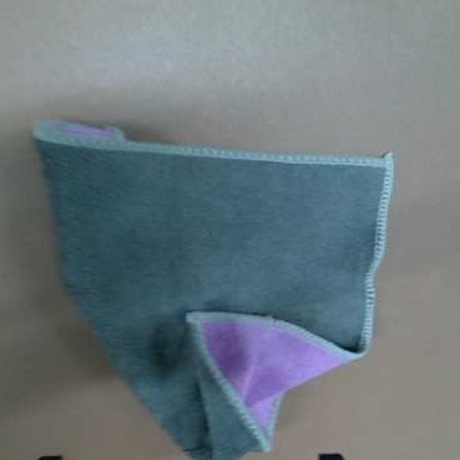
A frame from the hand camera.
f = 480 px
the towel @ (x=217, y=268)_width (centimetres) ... 18
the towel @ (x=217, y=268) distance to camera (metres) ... 0.26
